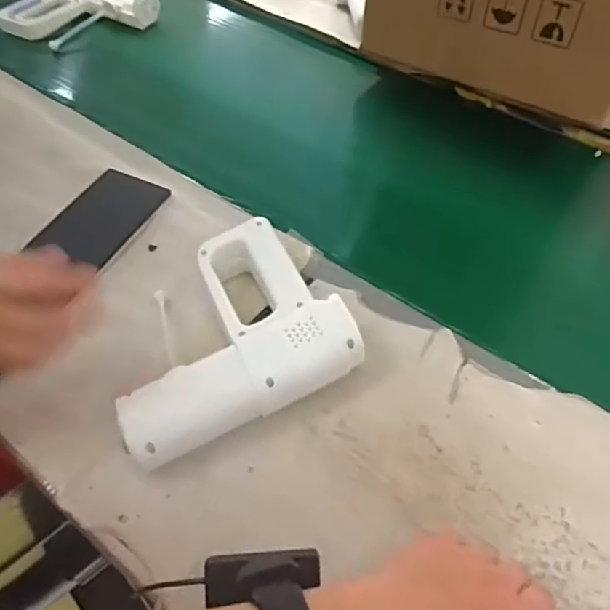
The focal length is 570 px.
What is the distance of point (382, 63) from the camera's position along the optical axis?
90.8 cm

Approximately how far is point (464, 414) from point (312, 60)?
90.4 centimetres

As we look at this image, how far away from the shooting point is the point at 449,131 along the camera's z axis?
3.124 feet

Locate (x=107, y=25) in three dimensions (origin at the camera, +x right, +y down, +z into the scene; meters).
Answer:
(-0.366, -0.519, 1.067)

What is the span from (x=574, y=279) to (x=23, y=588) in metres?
1.069

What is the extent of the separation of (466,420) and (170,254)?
0.372 meters

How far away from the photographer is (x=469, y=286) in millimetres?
861

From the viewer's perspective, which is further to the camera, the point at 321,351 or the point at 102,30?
the point at 102,30

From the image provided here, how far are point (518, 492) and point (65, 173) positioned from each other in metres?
0.591

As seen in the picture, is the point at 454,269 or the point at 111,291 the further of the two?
the point at 454,269

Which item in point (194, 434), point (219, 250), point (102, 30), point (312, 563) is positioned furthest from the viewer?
point (102, 30)

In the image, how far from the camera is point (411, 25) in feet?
2.810

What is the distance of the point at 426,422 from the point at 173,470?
219 mm

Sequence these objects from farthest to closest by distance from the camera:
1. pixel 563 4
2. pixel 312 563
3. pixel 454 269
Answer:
1. pixel 454 269
2. pixel 563 4
3. pixel 312 563

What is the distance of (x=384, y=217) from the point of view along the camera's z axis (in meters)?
0.858

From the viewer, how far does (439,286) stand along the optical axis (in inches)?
33.82

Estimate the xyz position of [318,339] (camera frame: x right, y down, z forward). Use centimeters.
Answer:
(1.1, 2.9, 48.4)

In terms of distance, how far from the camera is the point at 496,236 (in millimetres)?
878

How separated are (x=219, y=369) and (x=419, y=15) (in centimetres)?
65.8

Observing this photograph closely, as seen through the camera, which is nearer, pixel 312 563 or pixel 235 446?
pixel 312 563

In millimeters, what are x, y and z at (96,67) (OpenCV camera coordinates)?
(-399, -455, 1102)

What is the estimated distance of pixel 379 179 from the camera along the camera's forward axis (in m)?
0.891

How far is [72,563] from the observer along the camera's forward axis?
3.563 ft
